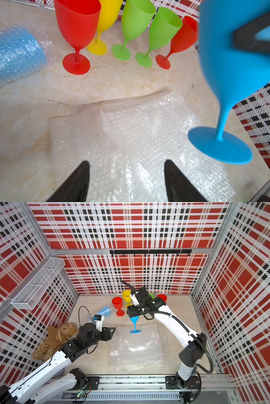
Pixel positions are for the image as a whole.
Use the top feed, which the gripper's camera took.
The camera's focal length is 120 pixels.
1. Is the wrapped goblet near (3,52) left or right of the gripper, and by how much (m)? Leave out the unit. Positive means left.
0.220
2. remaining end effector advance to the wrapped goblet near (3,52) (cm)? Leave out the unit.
16.5
